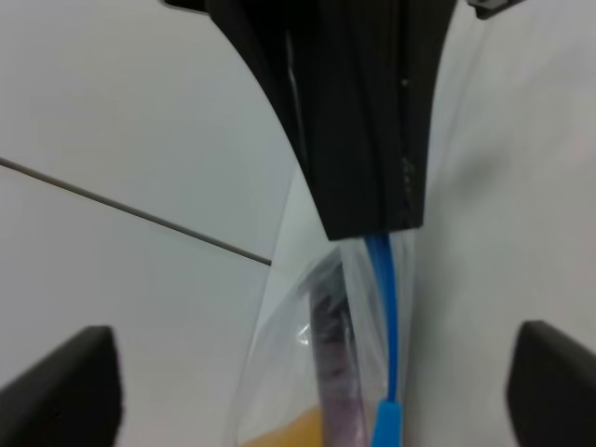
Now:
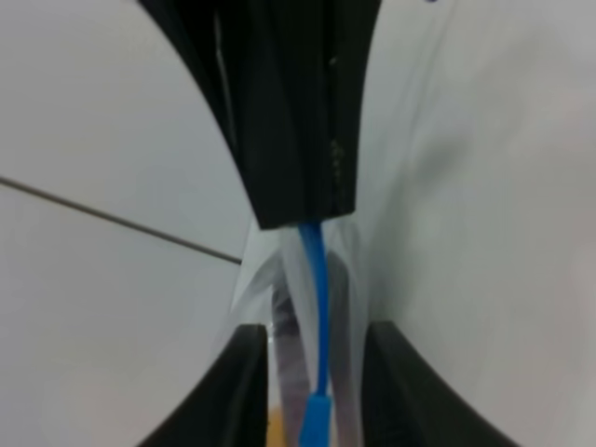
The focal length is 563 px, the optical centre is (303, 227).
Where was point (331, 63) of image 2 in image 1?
[404, 84]
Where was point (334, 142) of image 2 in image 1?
[405, 159]
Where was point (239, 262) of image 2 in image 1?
[269, 263]
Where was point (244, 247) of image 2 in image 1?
[274, 248]
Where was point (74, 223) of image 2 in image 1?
[112, 224]
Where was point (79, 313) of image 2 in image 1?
[114, 312]
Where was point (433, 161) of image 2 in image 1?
[471, 172]
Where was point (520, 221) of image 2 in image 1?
[563, 234]
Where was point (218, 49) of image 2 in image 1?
[292, 68]
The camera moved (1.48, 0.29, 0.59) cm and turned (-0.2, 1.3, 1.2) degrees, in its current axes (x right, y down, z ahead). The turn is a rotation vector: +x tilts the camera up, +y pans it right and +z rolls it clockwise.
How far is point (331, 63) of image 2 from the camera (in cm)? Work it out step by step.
Match in image 1: (404, 84)
Lens distortion: small
Corrected for the turn = (404, 84) rotated by (0.2, -1.3, -1.2) degrees = (388, 81)
Disparity in x = 388 - 331 = 57 px
Pixels from centre = 388 - 303 = 85 px
Depth = (focal length · move right - pixels from centre · move ahead) / disparity = (563 · 1.48 - 85 · 0.59) / 57 = (833.24 - 50.15) / 57 = 783.09 / 57 = 13.7 cm
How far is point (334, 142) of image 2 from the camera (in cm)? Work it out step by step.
Match in image 1: (405, 159)
Lens distortion: small
Corrected for the turn = (405, 159) rotated by (0.2, -1.3, -1.2) degrees = (390, 155)
Disparity in x = 390 - 334 = 56 px
Pixels from centre = 390 - 303 = 87 px
Depth = (focal length · move right - pixels from centre · move ahead) / disparity = (563 · 1.48 - 87 · 0.59) / 56 = (833.24 - 51.33) / 56 = 781.91 / 56 = 14.0 cm
